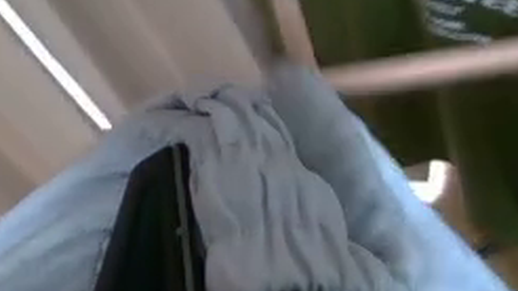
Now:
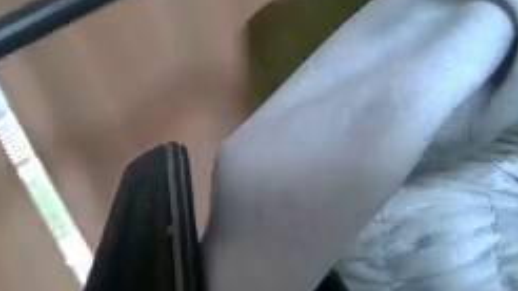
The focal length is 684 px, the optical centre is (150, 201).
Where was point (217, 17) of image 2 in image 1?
out of view
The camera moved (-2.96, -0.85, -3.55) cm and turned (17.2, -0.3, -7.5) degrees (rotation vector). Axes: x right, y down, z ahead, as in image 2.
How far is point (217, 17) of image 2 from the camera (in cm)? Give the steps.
Same point in image 1: out of view, so can't triangulate
Depth by eye ~ 70.9 cm
